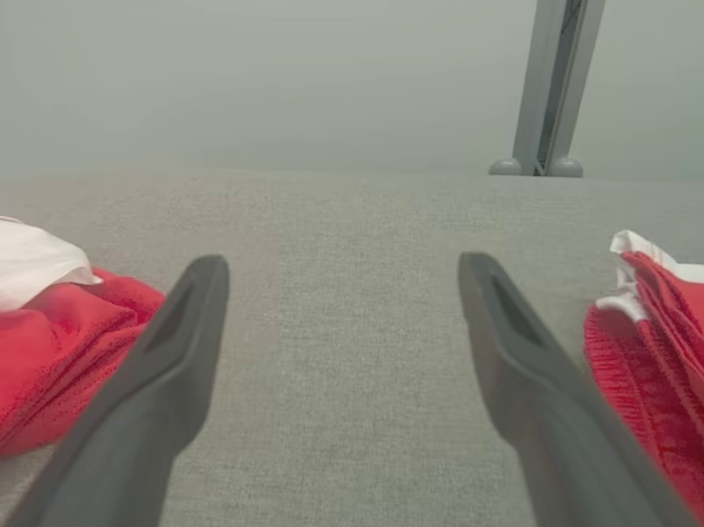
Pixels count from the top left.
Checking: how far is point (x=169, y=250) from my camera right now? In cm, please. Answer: 36.3 cm
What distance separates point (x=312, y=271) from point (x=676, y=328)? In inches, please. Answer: 7.6 in
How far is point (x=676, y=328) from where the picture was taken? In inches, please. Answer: 8.4 in
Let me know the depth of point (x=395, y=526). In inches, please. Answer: 8.6 in
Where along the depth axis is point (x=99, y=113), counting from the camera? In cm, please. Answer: 75.2 cm
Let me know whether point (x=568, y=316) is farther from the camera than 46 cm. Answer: Nope
